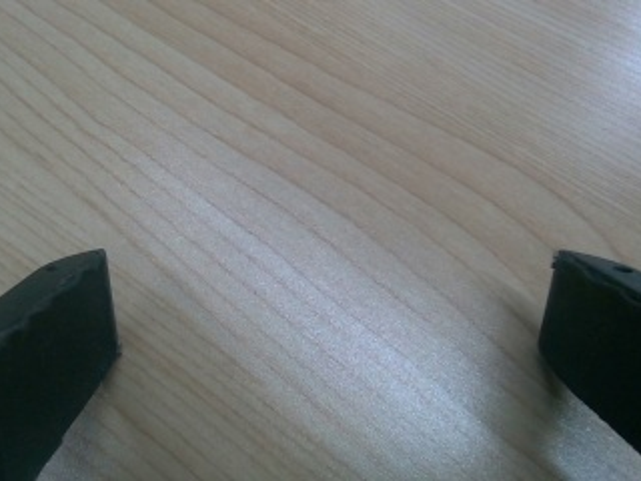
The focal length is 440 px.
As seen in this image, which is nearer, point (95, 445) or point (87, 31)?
point (95, 445)

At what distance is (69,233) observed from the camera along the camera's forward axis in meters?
0.104

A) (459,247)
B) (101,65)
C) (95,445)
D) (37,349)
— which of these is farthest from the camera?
(101,65)

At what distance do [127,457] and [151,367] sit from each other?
0.018 meters

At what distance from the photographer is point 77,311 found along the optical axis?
6.8 cm

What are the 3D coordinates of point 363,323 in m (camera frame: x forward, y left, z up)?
(0.100, -0.010, -0.019)

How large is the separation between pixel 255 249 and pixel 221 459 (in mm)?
47

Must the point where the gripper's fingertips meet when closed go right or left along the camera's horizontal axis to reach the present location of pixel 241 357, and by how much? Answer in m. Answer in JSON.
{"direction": "left", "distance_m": 0.018}

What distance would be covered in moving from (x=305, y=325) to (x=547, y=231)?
0.216 ft

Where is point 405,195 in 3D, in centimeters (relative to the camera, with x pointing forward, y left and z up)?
(11.6, -2.2, 1.2)

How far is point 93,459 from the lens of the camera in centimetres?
8.3

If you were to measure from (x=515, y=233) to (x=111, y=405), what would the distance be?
10.3 cm

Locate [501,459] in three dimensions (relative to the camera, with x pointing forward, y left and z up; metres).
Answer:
(0.089, -0.036, -0.044)

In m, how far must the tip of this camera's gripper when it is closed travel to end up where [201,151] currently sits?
0.047

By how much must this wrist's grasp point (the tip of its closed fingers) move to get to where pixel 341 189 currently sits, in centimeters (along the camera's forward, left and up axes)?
(0.2, -0.5, 2.2)

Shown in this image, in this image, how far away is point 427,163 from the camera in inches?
4.75

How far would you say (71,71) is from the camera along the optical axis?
0.128 m

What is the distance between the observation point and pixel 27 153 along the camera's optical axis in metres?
0.114

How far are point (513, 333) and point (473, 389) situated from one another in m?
0.016

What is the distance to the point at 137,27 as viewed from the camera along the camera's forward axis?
0.454 feet

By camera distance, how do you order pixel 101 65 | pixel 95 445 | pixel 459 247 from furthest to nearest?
pixel 101 65, pixel 459 247, pixel 95 445

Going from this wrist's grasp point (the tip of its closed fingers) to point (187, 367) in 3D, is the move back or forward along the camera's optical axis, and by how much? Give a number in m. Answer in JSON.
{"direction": "back", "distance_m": 0.020}

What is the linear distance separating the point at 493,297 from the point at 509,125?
0.177 ft

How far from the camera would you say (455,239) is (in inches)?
4.36

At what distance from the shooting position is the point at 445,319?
0.101m

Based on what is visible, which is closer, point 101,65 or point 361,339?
point 361,339

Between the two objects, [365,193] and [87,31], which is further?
[87,31]
